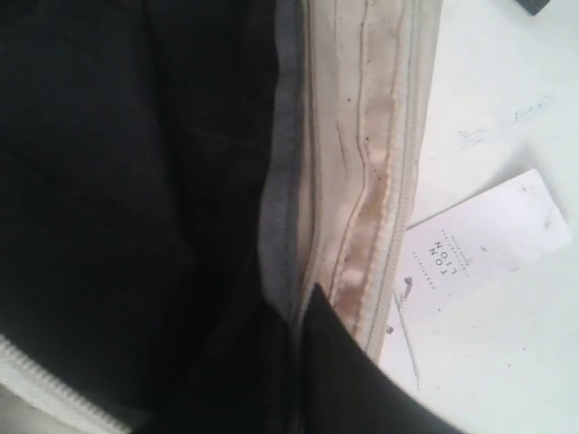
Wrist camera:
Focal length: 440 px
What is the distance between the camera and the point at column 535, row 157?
27.4 cm
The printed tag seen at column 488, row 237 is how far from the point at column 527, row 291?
3.6 cm
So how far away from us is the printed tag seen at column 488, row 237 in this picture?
26.0 cm
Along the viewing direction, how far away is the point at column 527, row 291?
25.5 cm
